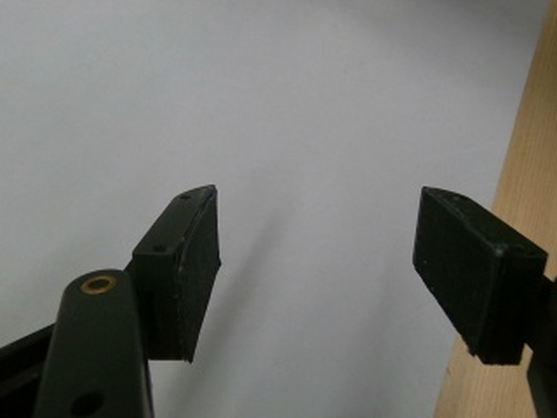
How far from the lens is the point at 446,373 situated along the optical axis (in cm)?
17.6

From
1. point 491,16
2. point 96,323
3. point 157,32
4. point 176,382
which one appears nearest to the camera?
point 96,323

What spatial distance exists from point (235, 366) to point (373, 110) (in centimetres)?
14.6

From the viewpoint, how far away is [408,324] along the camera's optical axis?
0.167m

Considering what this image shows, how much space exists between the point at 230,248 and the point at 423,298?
9.1cm

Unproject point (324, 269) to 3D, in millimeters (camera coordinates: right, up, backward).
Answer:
(21, -27, -168)

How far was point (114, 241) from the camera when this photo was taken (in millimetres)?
154

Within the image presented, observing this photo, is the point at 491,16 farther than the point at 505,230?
Yes

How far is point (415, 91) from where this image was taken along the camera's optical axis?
0.217m

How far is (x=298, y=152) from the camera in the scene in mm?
186

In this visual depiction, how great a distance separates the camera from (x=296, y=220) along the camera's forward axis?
0.570ft

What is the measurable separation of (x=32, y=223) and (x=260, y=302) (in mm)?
97

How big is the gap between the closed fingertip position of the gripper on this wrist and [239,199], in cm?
6.7

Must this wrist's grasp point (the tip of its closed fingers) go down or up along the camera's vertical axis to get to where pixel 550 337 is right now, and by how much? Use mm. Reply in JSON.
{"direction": "down", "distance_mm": 21}

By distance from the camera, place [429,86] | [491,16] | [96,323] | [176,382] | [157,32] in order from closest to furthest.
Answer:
1. [96,323]
2. [176,382]
3. [157,32]
4. [429,86]
5. [491,16]

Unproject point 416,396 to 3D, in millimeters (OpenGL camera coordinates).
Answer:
(58, -78, -157)

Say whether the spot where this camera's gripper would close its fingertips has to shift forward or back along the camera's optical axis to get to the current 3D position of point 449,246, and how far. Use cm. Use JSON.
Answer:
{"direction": "back", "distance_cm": 2.2}

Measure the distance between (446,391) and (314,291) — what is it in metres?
0.079

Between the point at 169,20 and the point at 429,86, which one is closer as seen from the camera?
the point at 169,20

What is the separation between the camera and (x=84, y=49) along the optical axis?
0.183 metres

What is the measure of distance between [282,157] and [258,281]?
0.061 meters

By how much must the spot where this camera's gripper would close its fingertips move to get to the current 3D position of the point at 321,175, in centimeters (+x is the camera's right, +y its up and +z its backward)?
(1.0, 1.9, -7.3)

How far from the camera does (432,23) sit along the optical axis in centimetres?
24.2

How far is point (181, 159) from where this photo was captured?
0.173 m

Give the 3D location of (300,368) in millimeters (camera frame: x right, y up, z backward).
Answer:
(9, -64, -152)

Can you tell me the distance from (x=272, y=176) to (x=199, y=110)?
0.159ft

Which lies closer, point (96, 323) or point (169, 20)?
point (96, 323)
